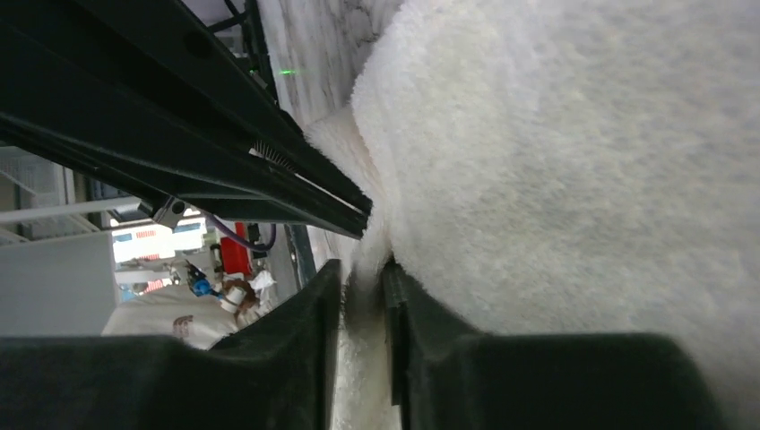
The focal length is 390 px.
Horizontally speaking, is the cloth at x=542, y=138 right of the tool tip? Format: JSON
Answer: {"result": true}
